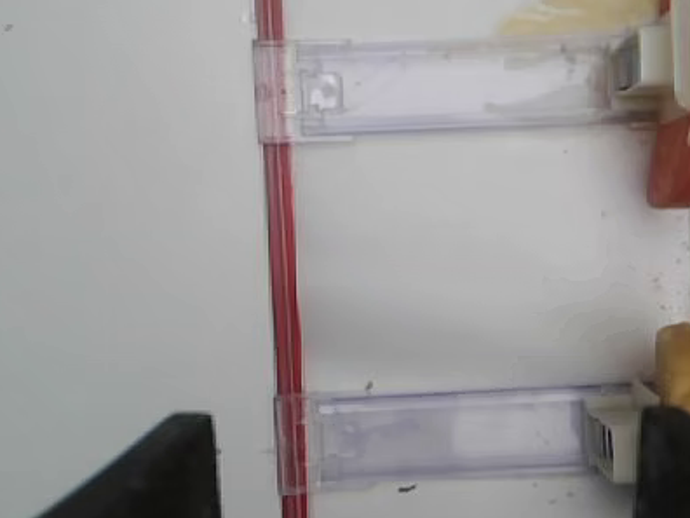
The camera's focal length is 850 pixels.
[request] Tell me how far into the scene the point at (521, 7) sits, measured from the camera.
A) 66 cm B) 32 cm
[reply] B) 32 cm
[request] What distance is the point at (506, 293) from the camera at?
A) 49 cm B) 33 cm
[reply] B) 33 cm
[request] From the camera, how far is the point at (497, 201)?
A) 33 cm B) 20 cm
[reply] A) 33 cm
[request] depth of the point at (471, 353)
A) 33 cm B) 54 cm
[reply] A) 33 cm
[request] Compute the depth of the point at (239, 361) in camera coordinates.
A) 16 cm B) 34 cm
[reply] B) 34 cm
